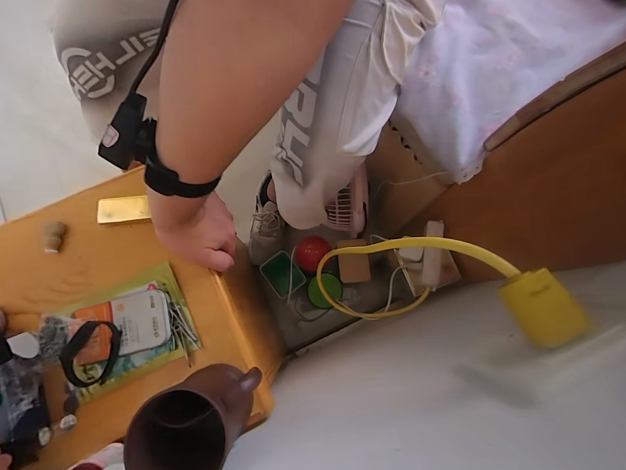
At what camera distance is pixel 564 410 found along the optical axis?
0.271 m

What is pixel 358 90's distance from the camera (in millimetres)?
372

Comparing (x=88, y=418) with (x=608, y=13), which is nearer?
(x=88, y=418)

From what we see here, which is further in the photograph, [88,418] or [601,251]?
[88,418]

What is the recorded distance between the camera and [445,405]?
41.2 cm

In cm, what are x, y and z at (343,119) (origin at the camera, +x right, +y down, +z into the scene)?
(3.9, -14.7, 37.9)

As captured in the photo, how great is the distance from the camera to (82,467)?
280 millimetres

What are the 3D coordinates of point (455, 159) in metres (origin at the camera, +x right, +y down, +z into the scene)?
(0.190, -0.100, 0.397)

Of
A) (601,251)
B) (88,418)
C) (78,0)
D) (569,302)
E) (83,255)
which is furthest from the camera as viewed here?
(78,0)

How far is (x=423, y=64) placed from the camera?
45.0cm

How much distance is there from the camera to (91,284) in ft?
1.199

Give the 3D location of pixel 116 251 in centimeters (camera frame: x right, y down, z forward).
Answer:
(-25.1, 2.2, 38.0)

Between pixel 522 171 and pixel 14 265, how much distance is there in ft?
2.272

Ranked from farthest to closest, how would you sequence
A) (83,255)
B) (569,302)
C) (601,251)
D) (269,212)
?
(269,212) → (83,255) → (601,251) → (569,302)

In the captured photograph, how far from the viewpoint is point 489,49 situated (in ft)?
1.475

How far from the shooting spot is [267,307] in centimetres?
79.0

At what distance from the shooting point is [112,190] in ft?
1.309

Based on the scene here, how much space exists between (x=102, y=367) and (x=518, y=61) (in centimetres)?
70.1

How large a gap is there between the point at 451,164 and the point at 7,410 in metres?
0.579

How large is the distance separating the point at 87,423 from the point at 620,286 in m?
0.550

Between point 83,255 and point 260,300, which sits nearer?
point 83,255

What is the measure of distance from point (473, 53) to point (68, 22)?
608 mm

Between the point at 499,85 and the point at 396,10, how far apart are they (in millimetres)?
193
